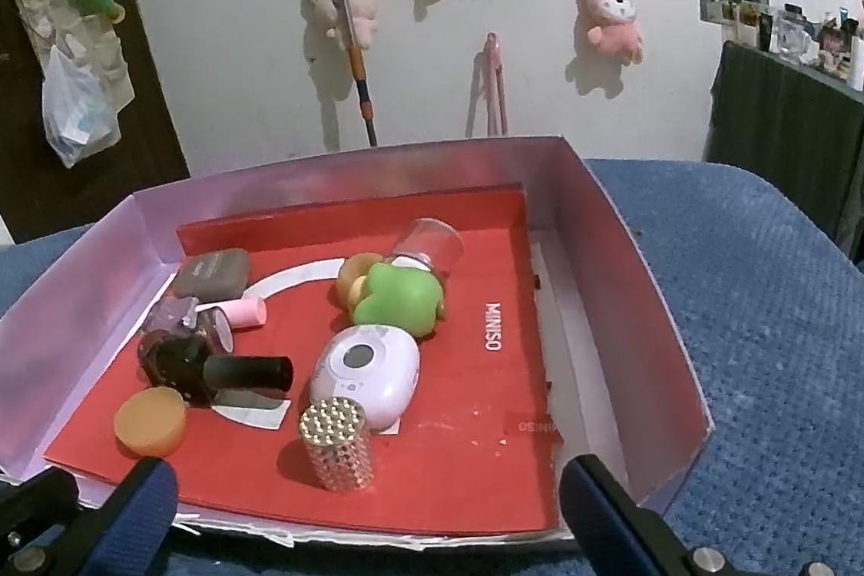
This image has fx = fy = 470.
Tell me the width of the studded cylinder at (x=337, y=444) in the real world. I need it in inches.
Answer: That'd be about 0.9 in.
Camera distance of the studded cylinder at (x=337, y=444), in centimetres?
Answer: Approximately 16.2 cm.
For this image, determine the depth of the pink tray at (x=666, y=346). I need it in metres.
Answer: It's 0.125 m away.
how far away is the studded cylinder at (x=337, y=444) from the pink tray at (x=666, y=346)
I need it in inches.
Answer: Estimated: 4.5 in.
